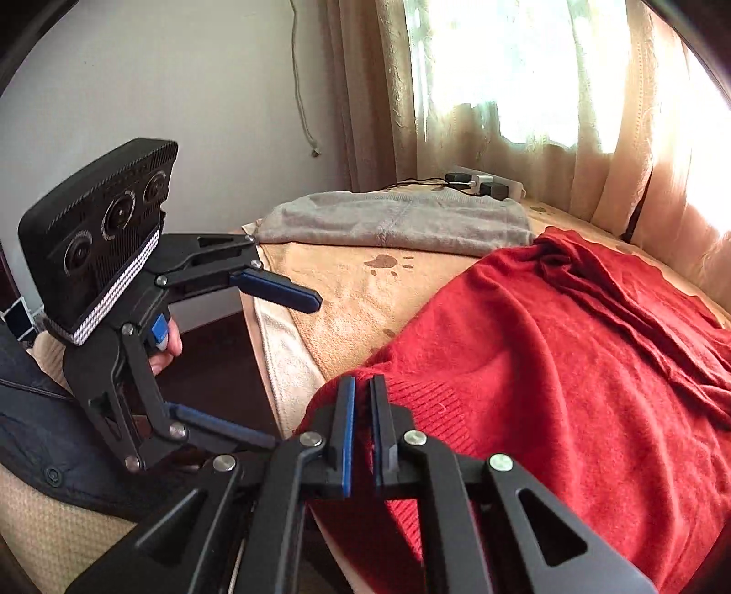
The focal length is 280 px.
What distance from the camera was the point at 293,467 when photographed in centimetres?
6.2

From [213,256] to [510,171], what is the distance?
2.422 feet

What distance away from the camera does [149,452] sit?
0.08m

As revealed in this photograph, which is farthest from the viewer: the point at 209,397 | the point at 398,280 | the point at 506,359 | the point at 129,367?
the point at 209,397

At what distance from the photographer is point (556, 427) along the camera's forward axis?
119mm

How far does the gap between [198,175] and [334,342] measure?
1.11 metres

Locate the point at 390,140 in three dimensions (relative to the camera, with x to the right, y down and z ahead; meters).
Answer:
(0.122, -0.663, 0.939)

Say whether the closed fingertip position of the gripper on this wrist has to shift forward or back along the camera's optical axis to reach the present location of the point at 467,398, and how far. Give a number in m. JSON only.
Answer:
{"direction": "forward", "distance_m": 0.027}

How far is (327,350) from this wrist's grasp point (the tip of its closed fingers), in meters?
0.11

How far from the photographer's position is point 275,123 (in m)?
0.95

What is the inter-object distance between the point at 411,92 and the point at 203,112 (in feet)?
2.68

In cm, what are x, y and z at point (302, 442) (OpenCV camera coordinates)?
(-1.6, 3.7, 7.1)

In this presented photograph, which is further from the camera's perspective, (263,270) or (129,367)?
(263,270)

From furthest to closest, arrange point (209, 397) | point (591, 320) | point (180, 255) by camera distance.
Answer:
1. point (209, 397)
2. point (591, 320)
3. point (180, 255)

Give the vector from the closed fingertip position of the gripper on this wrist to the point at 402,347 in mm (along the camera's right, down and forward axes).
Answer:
(29, -12, 62)

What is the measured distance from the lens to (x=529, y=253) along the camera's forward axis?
291 millimetres

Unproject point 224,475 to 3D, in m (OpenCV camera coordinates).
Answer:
(-0.035, 0.043, 0.058)

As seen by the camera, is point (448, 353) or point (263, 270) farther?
point (448, 353)

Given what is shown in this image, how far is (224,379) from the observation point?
1.12 meters

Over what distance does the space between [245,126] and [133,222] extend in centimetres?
114.6

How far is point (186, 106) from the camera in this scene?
0.74m

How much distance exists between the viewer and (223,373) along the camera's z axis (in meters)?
1.15

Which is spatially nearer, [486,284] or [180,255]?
[180,255]

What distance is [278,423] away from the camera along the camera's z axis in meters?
0.18

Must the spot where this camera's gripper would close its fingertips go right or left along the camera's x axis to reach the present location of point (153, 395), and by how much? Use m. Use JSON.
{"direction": "left", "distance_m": 0.086}

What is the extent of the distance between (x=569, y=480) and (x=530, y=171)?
0.70 metres

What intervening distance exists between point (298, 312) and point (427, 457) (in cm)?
22.9
